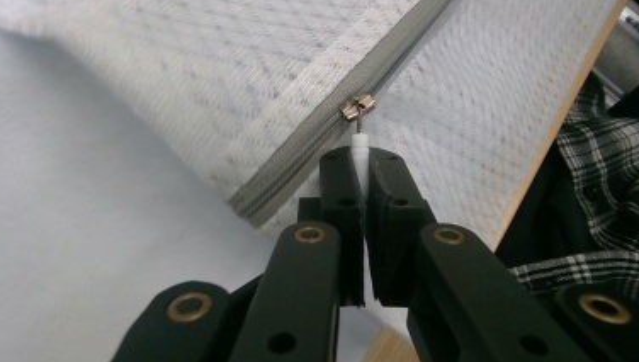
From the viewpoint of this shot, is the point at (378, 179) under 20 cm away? yep
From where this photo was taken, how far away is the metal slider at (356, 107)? 13.3 cm.
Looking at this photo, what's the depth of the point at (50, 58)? Its depth is about 12.9 cm.
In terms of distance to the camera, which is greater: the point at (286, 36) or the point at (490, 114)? The point at (490, 114) is more distant.
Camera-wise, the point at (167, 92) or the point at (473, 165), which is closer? That's the point at (167, 92).
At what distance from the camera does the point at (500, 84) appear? I'd estimate 18.0 cm.
